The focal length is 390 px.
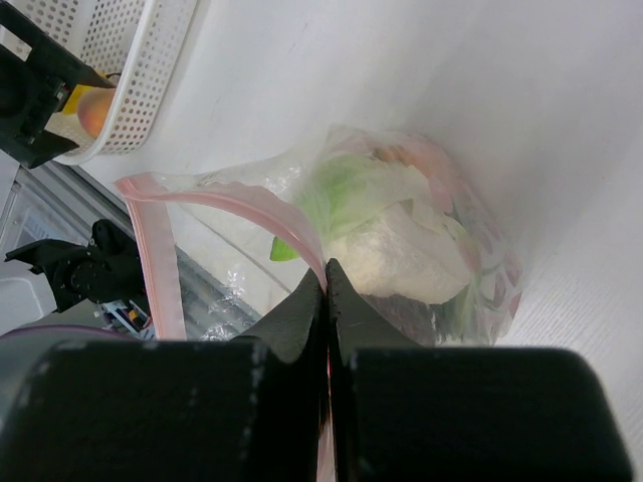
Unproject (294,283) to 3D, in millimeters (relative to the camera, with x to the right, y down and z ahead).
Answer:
(-37, 49, 473)

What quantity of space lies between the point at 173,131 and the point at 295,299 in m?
0.500

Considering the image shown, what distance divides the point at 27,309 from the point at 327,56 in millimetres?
427

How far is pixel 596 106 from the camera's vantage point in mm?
348

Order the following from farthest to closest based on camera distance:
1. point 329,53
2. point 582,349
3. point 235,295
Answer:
point 235,295 → point 329,53 → point 582,349

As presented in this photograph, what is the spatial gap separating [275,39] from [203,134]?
15.0 centimetres

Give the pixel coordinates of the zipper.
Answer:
[216,201]

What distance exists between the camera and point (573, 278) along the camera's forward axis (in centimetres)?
36.2

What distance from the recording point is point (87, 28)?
0.576 meters

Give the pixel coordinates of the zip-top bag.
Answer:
(472, 252)

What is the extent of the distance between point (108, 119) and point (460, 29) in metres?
0.404

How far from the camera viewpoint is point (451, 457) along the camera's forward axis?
0.096 feet

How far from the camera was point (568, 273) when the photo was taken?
363 mm

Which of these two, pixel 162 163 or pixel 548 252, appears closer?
pixel 548 252

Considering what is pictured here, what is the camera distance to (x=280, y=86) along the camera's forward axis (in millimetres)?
467

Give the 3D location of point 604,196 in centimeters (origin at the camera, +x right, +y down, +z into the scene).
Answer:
(25.0, -4.2, 34.9)

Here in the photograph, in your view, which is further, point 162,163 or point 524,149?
point 162,163

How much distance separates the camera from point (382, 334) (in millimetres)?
84

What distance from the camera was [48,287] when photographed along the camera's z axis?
430mm
